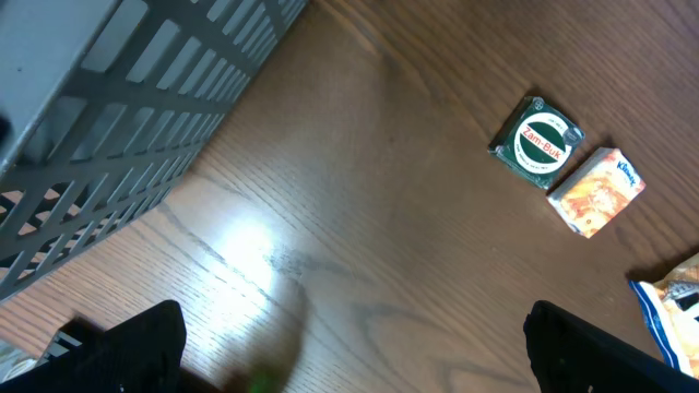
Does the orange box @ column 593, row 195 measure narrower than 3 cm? no
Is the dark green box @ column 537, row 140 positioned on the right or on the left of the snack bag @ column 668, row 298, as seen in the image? left
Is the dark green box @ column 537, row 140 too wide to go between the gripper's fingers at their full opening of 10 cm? no
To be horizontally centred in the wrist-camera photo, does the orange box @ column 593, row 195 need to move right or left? left
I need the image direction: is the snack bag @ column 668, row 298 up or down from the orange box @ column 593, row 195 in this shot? down
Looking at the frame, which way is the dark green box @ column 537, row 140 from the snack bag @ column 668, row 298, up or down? up
